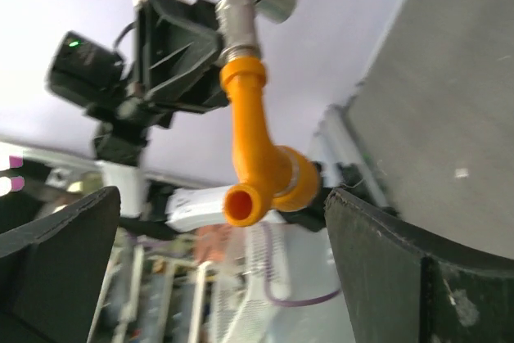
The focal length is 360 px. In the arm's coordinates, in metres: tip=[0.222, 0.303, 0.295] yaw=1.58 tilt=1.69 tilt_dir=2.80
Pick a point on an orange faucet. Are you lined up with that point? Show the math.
Orange faucet: pixel (276, 173)
Going straight down, the gripper lands: right of the image
Gap right in the image ~ -0.002 m
Gap up in the image ~ 0.033 m
Image right, in the arm's axes = (cos(yaw), sin(yaw)) = (cos(1.58), sin(1.58)) = (-0.009, 1.000)
Image up, in the arm's axes = (-sin(yaw), cos(yaw)) = (-1.000, -0.009)
Move = gap right * image right + gap up * image up = -0.002 * (-0.009, 1.000) + 0.033 * (-1.000, -0.009) = (-0.033, -0.002) m
Target = tip + move = (0.222, 0.303) + (-0.033, -0.002) = (0.189, 0.301) m
Distance to move = sqrt((-0.033)**2 + (-0.002)**2) = 0.033 m
Lined up (within 0.02 m)? 0.033 >= 0.02, so no
